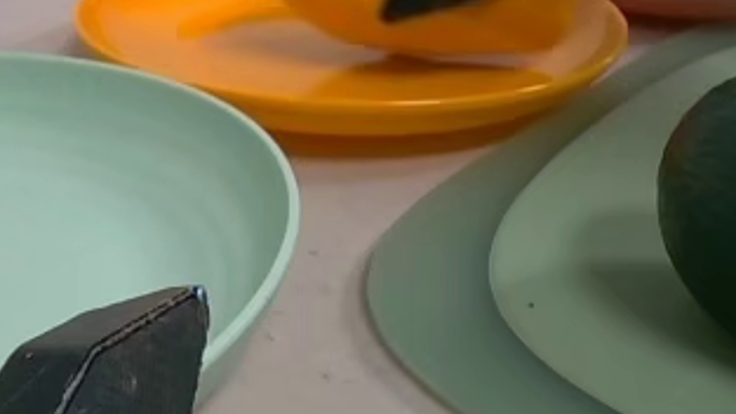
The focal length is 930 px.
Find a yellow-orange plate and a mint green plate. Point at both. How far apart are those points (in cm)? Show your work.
Yellow-orange plate: pixel (196, 19), depth ≈ 33.6 cm
Mint green plate: pixel (589, 290), depth ≈ 19.1 cm
Gap in the image plane ≈ 15.0 cm
Depth gap = 33.6 − 19.1 = 14.5 cm
Total distance = √(gap in the image plane² + depth gap²) = √(15.0² + 14.5²) = 20.9 cm
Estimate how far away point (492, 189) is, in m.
0.233
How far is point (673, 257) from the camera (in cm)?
17.6
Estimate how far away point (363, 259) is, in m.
0.205
